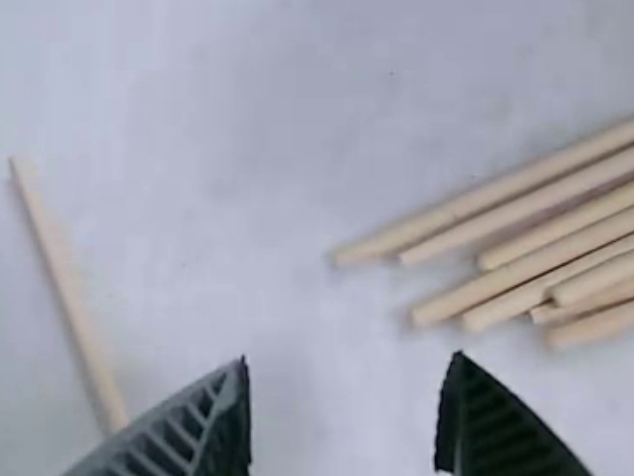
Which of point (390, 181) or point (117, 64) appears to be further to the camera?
point (117, 64)

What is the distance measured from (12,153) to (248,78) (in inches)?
3.05

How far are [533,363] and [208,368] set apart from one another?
0.079m

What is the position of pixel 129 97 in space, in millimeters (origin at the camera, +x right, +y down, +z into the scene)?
(-57, -43, 236)

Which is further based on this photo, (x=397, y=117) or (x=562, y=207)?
(x=397, y=117)

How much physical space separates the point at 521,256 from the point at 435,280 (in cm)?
2.1

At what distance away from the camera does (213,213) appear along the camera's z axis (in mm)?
213

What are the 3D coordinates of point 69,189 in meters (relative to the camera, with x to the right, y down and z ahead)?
(-0.073, -0.014, 0.228)

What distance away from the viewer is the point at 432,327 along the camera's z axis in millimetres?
188

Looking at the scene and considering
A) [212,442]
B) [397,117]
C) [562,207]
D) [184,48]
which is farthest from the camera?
[184,48]

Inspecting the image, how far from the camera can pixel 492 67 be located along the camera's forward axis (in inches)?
8.30

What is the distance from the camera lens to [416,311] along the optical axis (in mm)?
187

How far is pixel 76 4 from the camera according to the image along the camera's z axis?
0.839 ft

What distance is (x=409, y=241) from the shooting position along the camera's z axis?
196 millimetres

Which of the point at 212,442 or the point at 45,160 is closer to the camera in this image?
the point at 212,442

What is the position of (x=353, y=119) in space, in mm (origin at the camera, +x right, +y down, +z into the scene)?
(10, -33, 215)

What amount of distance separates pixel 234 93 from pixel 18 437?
0.112 metres

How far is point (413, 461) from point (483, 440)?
0.076 metres

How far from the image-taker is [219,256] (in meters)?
0.208

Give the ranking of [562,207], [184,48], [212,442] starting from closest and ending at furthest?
1. [212,442]
2. [562,207]
3. [184,48]

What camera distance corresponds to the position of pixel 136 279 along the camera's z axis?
0.693 feet

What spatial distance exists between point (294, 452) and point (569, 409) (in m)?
0.063

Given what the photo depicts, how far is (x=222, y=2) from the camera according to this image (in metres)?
0.242
